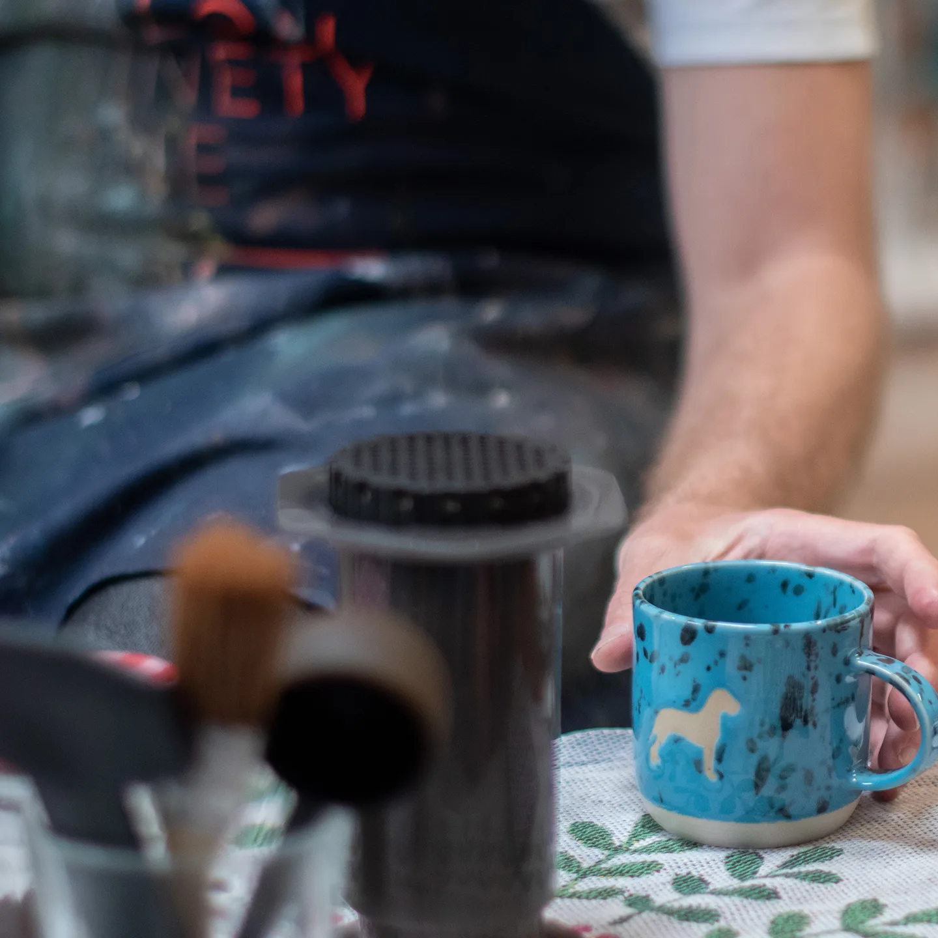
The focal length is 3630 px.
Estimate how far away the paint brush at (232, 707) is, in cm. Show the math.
Edges: (238, 522), (199, 936)
Physical span across the line of sight ~ 11.9 cm
Apparent span = sqrt((238 - 199)**2 + (936 - 522)**2) = 416 px
Depth = focal length * physical span / apparent span = 3630 * 11.9 / 416 = 103.8 cm
